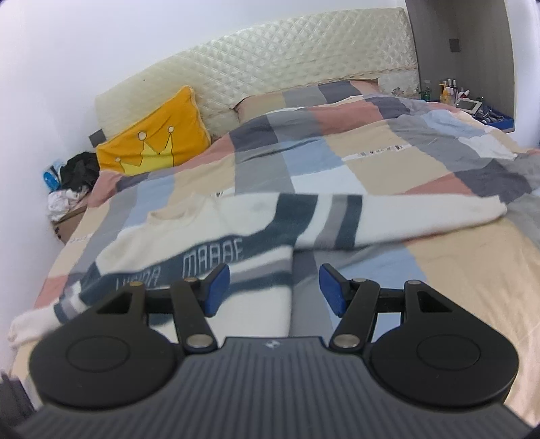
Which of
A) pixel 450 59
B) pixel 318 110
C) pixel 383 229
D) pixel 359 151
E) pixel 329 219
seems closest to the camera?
pixel 383 229

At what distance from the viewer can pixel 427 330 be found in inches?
2.11

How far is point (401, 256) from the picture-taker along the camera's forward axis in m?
0.369

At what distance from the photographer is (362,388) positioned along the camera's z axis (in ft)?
0.128

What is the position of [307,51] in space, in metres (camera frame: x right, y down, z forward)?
(0.153, -0.743, 1.004)

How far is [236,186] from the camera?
716mm

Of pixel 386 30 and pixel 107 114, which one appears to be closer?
pixel 386 30

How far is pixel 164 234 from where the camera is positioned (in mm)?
572

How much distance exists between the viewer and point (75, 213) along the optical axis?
102.5cm

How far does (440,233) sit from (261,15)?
121.6 cm

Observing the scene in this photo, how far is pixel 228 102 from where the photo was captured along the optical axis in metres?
1.110

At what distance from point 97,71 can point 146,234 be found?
1188 mm

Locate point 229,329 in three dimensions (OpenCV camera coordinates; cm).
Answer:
(-6.3, 16.8, 31.5)

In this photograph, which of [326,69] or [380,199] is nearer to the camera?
[380,199]

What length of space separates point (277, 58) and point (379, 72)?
1.679 feet

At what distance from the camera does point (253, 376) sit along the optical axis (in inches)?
1.75

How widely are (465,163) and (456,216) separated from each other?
0.249 meters

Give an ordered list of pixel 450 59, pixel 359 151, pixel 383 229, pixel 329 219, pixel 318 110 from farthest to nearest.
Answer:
pixel 450 59 > pixel 318 110 > pixel 359 151 > pixel 329 219 > pixel 383 229

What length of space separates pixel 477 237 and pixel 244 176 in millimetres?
629

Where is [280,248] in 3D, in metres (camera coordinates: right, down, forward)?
(0.011, 0.068, 0.432)

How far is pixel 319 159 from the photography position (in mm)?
732

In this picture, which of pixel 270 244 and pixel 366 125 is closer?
pixel 270 244

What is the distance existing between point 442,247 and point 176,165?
3.332 ft
